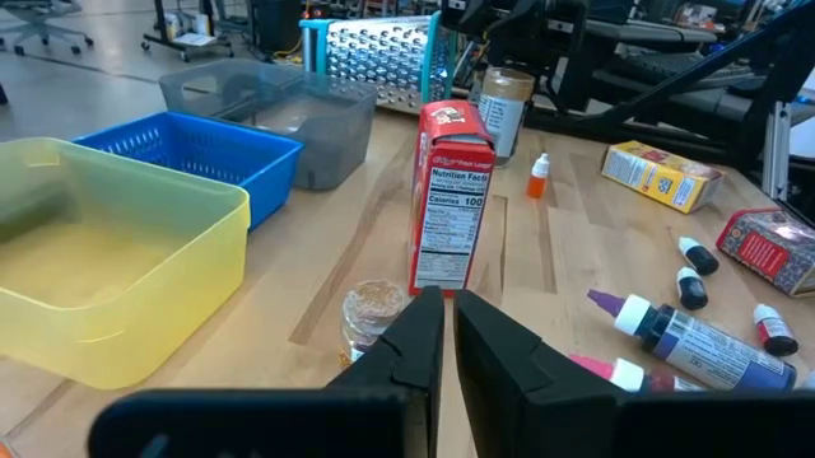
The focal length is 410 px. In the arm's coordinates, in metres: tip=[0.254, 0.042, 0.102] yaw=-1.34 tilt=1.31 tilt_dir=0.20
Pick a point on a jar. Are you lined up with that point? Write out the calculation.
Jar: at (375, 303)
Where the gripper would land, going straight down: below the image
Error right in the image: about -0.020 m
Error up in the image: about 0.094 m
Image right, in the arm's axes = (cos(yaw), sin(yaw)) = (cos(-1.34), sin(-1.34)) = (0.229, -0.973)
Image up, in the arm's axes = (-sin(yaw), cos(yaw)) = (0.973, 0.229)
Move = error right * image right + error up * image up = -0.020 * (0.229, -0.973) + 0.094 * (0.973, 0.229) = (0.087, 0.041) m
Target = tip + move = (0.254, 0.042) + (0.087, 0.041) = (0.341, 0.083) m
Distance to move = sqrt(0.087^2 + 0.041^2) = 0.096 m
Lined up (within 0.02 m)? 0.096 >= 0.02, so no
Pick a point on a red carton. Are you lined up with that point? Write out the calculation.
Red carton: at (453, 163)
Where the gripper would land, going straight down: below the image
Error right in the image: about 0.019 m
Error up in the image: about 0.157 m
Image right, in the arm's axes = (cos(yaw), sin(yaw)) = (cos(-1.34), sin(-1.34)) = (0.229, -0.973)
Image up, in the arm's axes = (-sin(yaw), cos(yaw)) = (0.973, 0.229)
Move = error right * image right + error up * image up = 0.019 * (0.229, -0.973) + 0.157 * (0.973, 0.229) = (0.157, 0.017) m
Target = tip + move = (0.254, 0.042) + (0.157, 0.017) = (0.411, 0.059) m
Distance to move = sqrt(0.157^2 + 0.017^2) = 0.158 m
Lined up (within 0.02 m)? 0.158 >= 0.02, so no
